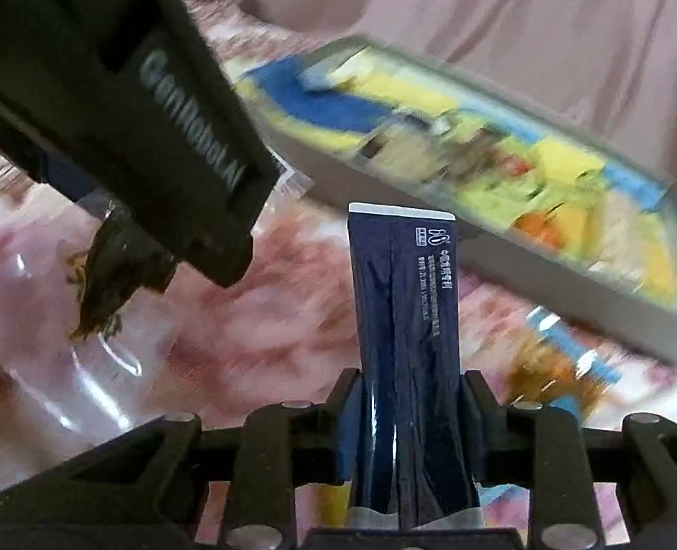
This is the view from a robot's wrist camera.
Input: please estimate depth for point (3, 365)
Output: 18.1 cm from the camera.
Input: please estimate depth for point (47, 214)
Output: 28.2 cm from the camera.
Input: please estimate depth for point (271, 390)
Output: 24.9 cm from the camera.
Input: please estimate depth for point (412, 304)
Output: 13.5 cm from the camera.
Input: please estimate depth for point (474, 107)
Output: 49.6 cm from the camera.
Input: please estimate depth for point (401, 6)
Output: 67.8 cm from the camera.
